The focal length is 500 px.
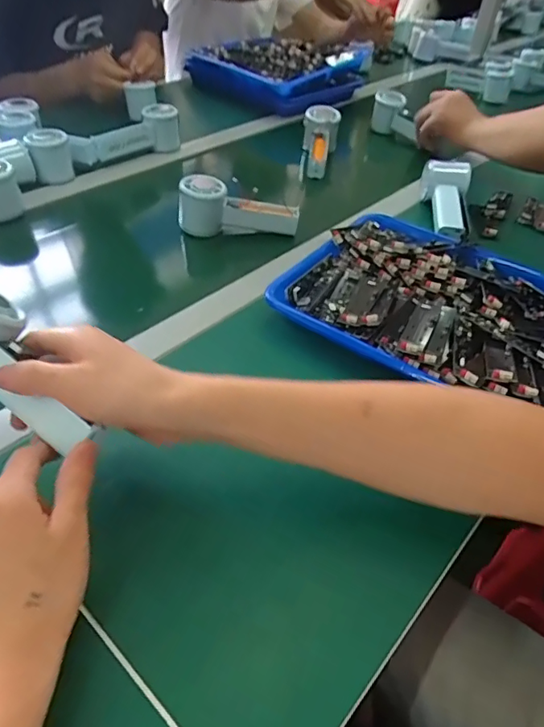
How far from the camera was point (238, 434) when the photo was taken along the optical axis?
0.328m

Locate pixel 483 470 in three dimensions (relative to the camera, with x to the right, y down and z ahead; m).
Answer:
(0.135, 0.068, 0.318)

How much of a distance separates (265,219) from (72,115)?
2.068 feet

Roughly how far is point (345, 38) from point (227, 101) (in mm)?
439

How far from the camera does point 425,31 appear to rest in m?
1.298

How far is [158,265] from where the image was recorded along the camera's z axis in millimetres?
1199

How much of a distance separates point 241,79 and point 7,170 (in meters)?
0.558

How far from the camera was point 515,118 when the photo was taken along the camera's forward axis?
25.94 inches

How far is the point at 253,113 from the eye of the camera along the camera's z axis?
105.9 centimetres

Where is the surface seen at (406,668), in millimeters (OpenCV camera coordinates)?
(134, 304, 495)

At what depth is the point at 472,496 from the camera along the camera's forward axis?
12.90 inches

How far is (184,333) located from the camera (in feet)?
1.751

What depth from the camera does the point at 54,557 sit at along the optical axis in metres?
0.273

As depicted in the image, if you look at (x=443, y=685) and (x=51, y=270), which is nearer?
(x=443, y=685)

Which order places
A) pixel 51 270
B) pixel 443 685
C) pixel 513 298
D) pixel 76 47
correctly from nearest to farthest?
1. pixel 443 685
2. pixel 513 298
3. pixel 76 47
4. pixel 51 270

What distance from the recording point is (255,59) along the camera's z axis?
1.038 metres

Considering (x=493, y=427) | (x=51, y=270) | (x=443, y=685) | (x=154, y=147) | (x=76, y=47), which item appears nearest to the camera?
(x=493, y=427)

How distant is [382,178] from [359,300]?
534 millimetres

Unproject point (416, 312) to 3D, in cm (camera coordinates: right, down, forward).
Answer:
(14.3, -5.0, 49.0)

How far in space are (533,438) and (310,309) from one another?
0.260 metres

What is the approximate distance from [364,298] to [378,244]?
0.268ft

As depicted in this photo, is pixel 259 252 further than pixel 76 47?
No

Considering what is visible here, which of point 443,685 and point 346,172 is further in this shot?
point 346,172
